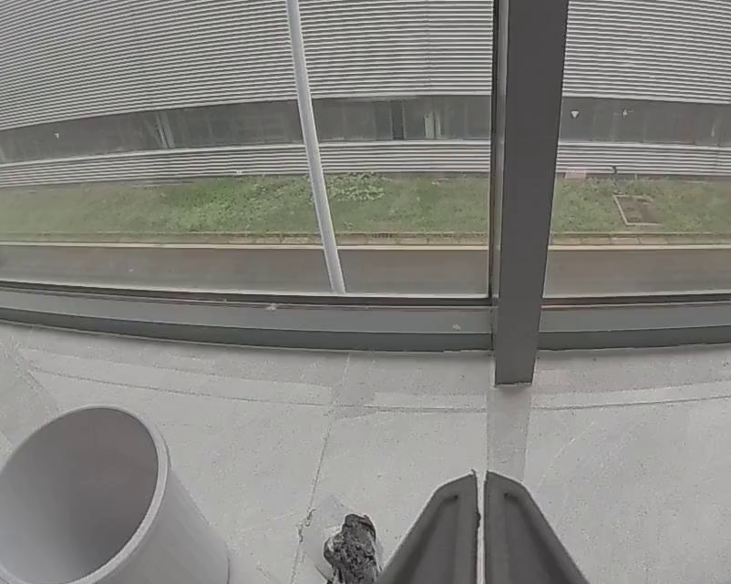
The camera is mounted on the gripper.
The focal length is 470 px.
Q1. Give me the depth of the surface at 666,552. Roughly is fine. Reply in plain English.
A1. About 0.51 meters.

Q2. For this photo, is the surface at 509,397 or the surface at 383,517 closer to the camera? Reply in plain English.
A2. the surface at 383,517

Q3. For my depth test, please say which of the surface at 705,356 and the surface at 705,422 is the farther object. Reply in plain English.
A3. The surface at 705,356 is more distant.

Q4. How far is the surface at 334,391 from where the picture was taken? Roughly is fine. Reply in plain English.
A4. It's 0.82 meters away.

